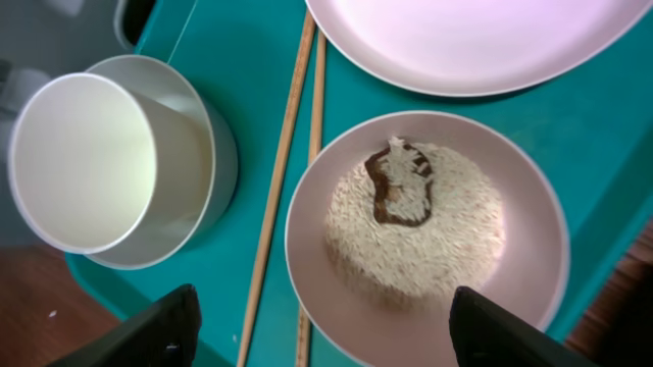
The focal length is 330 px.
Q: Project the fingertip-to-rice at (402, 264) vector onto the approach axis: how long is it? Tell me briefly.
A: Close to 7.3 centimetres.
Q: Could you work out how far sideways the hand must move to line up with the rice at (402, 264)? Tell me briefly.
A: 4.2 centimetres right, approximately.
